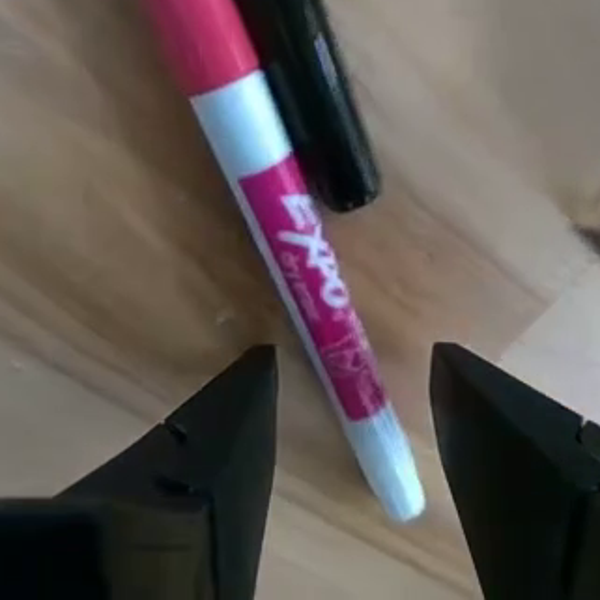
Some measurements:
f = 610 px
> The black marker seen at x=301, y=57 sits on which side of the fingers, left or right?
left
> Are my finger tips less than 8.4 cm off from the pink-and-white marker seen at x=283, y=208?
yes
